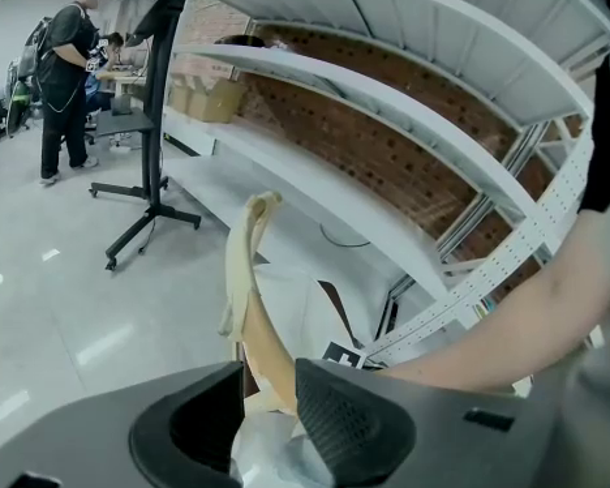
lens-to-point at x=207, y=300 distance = 0.834 m
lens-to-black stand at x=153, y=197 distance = 0.904 m
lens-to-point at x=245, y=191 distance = 1.407 m
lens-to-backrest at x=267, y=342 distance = 0.158 m
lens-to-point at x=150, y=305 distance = 0.675 m
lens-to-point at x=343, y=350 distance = 0.266 m
